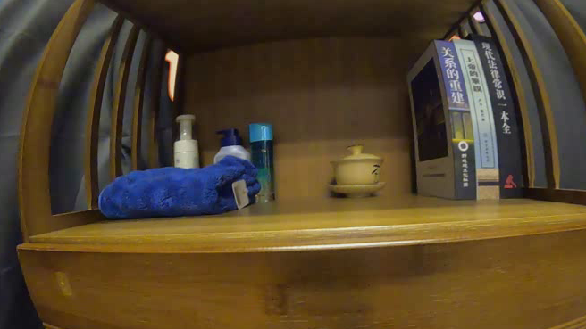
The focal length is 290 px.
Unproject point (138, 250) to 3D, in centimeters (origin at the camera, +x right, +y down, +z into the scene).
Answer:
(-10.8, 6.1, 17.0)

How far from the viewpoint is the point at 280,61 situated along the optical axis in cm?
67.9

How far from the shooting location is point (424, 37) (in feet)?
2.063

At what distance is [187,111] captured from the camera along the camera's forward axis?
689 mm

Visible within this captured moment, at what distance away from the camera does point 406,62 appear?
645 millimetres

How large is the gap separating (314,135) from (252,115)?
0.518 ft

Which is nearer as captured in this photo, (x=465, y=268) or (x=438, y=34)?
(x=465, y=268)

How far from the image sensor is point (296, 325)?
15.1cm

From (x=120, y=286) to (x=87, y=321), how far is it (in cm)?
7.7

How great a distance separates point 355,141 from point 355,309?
0.530m

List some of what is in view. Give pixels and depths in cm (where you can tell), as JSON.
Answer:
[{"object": "counter", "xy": [362, 227]}, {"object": "shut wooden drawer", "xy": [326, 294], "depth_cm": 15.2}]

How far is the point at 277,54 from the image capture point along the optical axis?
0.682 m

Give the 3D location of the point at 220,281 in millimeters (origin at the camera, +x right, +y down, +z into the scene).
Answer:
(-47, 80, 160)

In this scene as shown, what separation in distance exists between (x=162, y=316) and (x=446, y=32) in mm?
818

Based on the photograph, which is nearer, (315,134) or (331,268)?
(331,268)

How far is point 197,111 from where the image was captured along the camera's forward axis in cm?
68.8

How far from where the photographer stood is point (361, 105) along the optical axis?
0.650m
